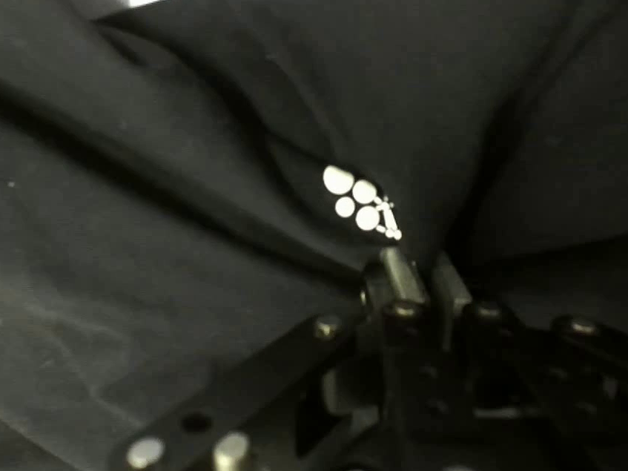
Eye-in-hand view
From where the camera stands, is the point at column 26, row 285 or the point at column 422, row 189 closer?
the point at column 422, row 189

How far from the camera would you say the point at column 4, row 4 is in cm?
16.6 cm

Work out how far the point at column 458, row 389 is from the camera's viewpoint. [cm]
9.5 cm

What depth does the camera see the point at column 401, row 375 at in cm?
9.9 cm

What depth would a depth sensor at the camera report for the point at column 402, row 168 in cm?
15.5 cm

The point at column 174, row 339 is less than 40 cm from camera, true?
yes

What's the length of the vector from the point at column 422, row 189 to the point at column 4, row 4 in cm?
13.9 cm

